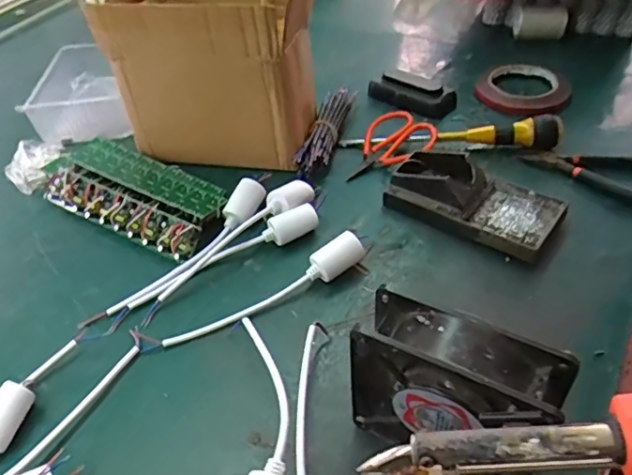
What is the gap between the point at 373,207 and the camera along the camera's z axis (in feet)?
1.88

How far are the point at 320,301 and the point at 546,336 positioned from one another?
7.53 inches

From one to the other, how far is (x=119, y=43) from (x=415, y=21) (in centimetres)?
74.3

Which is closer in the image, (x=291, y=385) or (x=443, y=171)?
(x=291, y=385)

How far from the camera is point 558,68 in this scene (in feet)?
2.54

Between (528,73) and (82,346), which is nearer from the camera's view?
(82,346)

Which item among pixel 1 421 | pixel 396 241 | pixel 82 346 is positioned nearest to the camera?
pixel 1 421

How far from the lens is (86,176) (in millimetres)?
587

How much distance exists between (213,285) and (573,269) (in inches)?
12.66

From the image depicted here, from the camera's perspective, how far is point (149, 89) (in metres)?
0.57

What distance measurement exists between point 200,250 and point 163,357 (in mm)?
113

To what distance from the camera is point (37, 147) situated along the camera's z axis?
2.171ft

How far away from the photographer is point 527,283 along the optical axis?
475mm

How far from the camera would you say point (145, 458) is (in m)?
0.39

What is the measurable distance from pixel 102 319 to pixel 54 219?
162mm

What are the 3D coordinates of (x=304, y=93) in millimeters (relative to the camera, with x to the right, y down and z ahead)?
(-13, -158, 604)

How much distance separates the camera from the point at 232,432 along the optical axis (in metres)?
0.40

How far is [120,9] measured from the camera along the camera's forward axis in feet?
1.67

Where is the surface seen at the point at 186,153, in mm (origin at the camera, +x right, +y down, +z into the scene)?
(-148, -95, 625)

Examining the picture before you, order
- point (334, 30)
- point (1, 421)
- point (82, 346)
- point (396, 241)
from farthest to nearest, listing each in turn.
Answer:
point (334, 30)
point (396, 241)
point (82, 346)
point (1, 421)

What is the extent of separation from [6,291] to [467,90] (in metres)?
0.55

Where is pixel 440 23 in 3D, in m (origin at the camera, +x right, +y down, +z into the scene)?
(0.242, -0.415, 1.071)

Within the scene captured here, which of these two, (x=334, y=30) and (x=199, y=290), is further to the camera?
(x=334, y=30)
